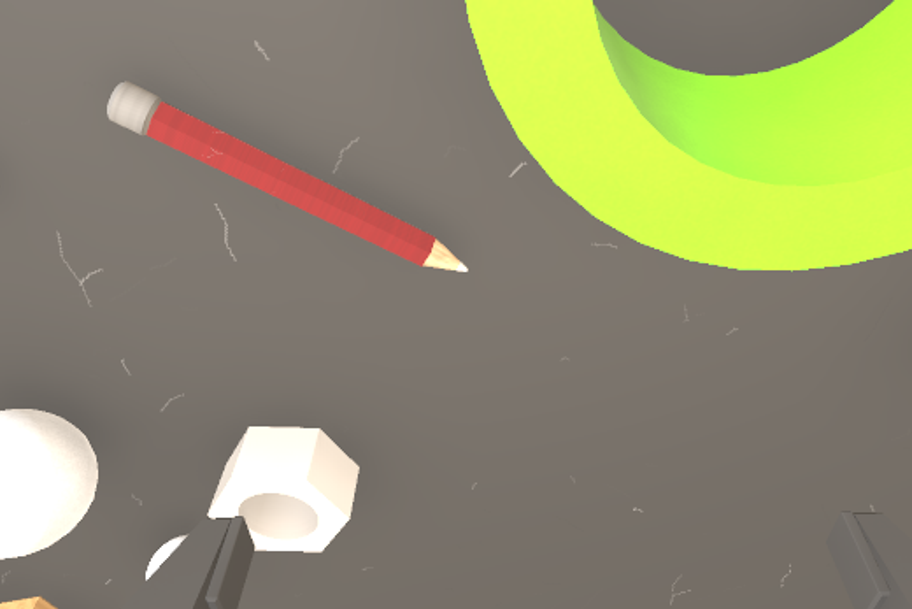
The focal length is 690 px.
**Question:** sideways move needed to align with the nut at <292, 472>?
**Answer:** left 6.8 cm

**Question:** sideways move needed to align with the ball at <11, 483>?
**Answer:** left 13.8 cm

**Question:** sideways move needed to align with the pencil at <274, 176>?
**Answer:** left 5.7 cm

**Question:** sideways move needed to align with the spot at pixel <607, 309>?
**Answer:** right 2.4 cm

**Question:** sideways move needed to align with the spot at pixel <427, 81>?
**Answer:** left 2.2 cm

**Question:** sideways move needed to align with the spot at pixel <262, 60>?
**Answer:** left 5.7 cm

